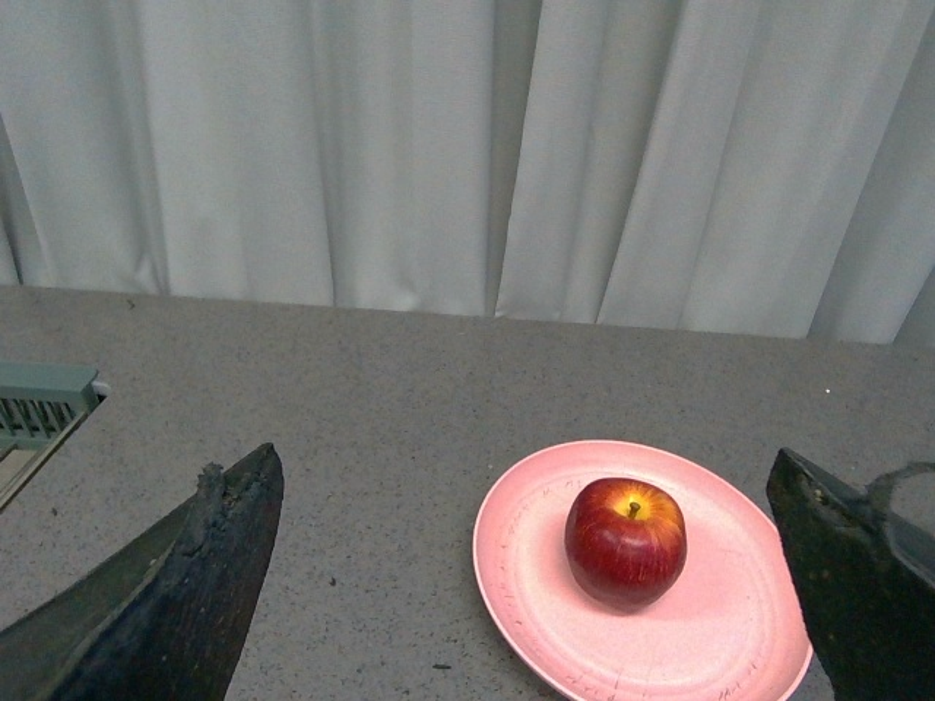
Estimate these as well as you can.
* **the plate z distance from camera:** 14.7 in
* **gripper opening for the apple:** 2.9 in
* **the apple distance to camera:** 14.2 in
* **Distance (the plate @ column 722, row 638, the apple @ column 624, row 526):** 4.0 in
